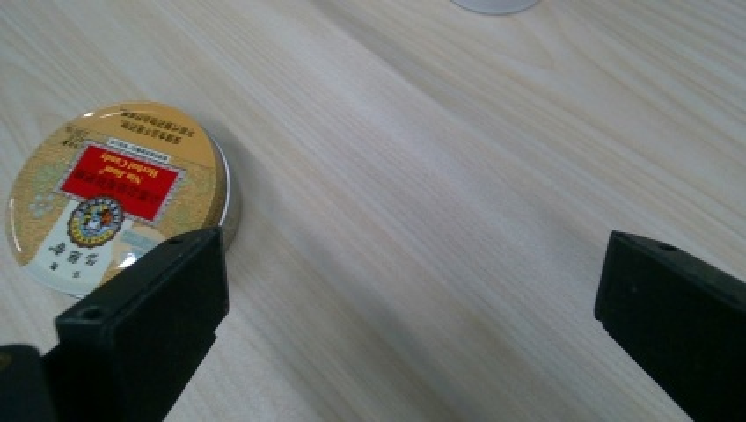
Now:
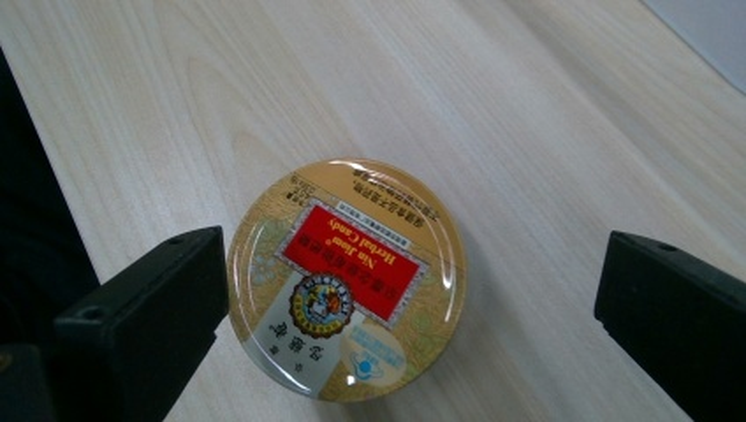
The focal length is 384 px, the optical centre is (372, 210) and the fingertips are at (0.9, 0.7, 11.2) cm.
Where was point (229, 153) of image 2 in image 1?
[36, 133]
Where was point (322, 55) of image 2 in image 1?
[118, 39]
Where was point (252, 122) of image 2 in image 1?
[57, 104]
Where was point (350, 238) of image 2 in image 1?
[120, 164]
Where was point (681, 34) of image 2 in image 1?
out of view
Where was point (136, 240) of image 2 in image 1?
out of view
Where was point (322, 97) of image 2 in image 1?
[120, 72]
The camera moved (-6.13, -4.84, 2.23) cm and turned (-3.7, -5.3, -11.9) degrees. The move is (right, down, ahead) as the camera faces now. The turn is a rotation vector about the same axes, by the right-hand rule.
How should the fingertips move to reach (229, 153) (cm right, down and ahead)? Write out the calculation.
In image 1: (36, 133)
Lens distortion: small
With the camera's turn undone = (36, 133) rotated by (3.7, 5.3, 11.9) degrees = (112, 52)
Disparity in x = 112 − 229 = -117 px
Pixels from centre = 112 − 372 = -260 px
Depth = (focal length × move right − pixels from centre × move ahead) / disparity = (384 × (-6.13) − (-260) × 2.23) / (-117) = (-2353.92 − (-579.8)) / (-117) = -1774.12 / (-117) = 15.2 cm
Right of the camera = (x − centre x) × depth / focal length = (229 − 372) × 15.2 / 384 = -5.7 cm
Down from the camera = (y − centre y) × depth / focal length = (153 − 210) × 15.2 / 384 = -2.3 cm
Offset = (right, down, depth) − fingertips = (-5.7, -2.3, 15.2) − (0.9, 0.7, 11.2) = (-6.6, -3.0, 4.0) cm
Is that point where the fingertips would close? no
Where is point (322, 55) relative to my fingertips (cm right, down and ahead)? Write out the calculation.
In image 1: (118, 39)
Lens distortion: small
With the camera's turn undone = (118, 39) rotated by (3.7, 5.3, 11.9) degrees = (200, -27)
Disparity in x = 200 − 322 = -122 px
Pixels from centre = 200 − 372 = -172 px
Depth = (focal length × move right − pixels from centre × move ahead) / disparity = (384 × (-6.13) − (-172) × 2.23) / (-122) = (-2353.92 − (-383.56)) / (-122) = -1970.36 / (-122) = 16.2 cm
Right of the camera = (x − centre x) × depth / focal length = (322 − 372) × 16.2 / 384 = -2.1 cm
Down from the camera = (y − centre y) × depth / focal length = (55 − 210) × 16.2 / 384 = -6.5 cm
Offset = (right, down, depth) − fingertips = (-2.1, -6.5, 16.2) − (0.9, 0.7, 11.2) = (-3.0, -7.2, 5.0) cm
Is that point where the fingertips would close? no
